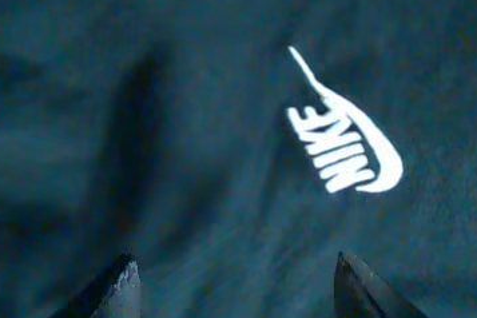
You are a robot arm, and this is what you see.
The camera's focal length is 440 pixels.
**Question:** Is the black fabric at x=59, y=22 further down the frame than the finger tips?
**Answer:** No.

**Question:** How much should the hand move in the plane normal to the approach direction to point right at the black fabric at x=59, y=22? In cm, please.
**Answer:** Aligning the claw with the black fabric at x=59, y=22 in the gripper's frame takes 4.2 centimetres to the left and 4.8 centimetres up.

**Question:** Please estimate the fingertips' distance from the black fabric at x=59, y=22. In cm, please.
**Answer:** The fingertips are 7.2 centimetres from the black fabric at x=59, y=22.

